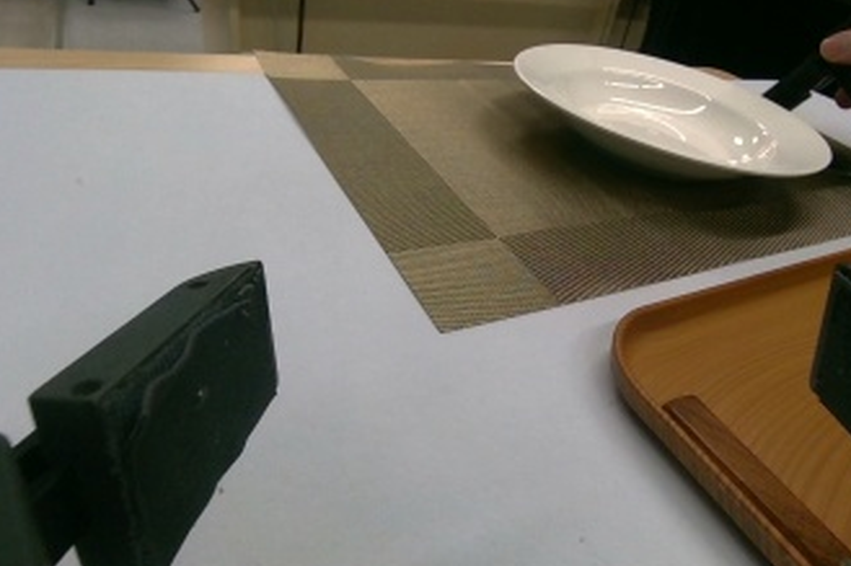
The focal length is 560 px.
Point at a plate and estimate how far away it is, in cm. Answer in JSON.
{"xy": [676, 117], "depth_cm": 43.4}
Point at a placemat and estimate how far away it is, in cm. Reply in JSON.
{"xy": [523, 226], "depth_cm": 27.6}
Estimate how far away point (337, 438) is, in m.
0.161
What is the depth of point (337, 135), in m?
0.316
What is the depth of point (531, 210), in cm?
29.1
